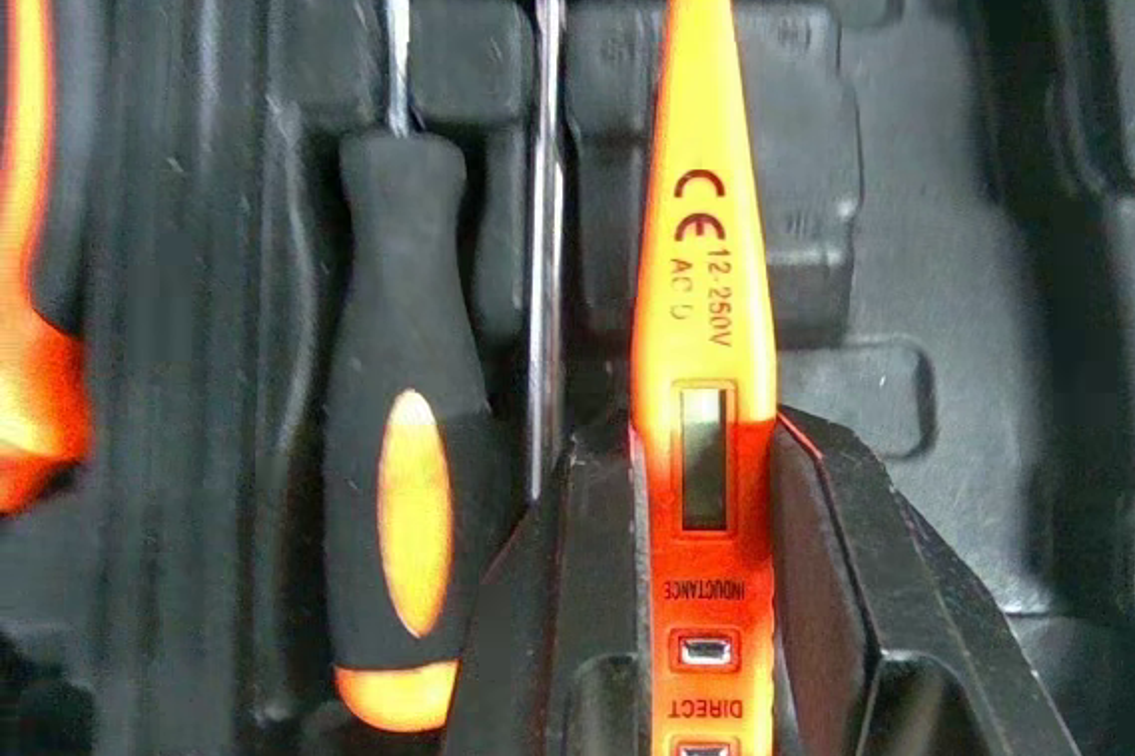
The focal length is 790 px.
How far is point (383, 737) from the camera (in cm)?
10.4
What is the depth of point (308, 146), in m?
0.110
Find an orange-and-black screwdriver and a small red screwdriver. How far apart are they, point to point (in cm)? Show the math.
Orange-and-black screwdriver: at (397, 515), depth ≈ 10.0 cm
Small red screwdriver: at (699, 372), depth ≈ 8.8 cm
Difference in the image plane ≈ 4.1 cm
Depth difference = 10.0 - 8.8 = 1.2 cm
Straight-line distance = √(difference in the image plane² + depth difference²) = √(4.1² + 1.2²) = 4.3 cm
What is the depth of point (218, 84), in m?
0.103
